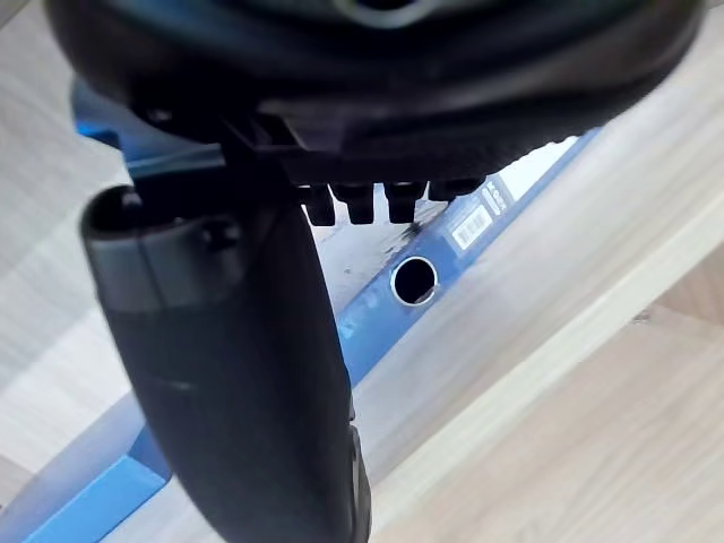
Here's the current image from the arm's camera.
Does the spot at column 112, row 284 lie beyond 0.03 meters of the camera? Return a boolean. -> True
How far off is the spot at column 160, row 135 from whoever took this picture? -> About 0.049 meters
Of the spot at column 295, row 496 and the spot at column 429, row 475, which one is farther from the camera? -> The spot at column 429, row 475
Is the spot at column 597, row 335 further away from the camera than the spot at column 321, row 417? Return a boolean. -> True
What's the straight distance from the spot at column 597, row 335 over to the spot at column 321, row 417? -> About 0.093 meters
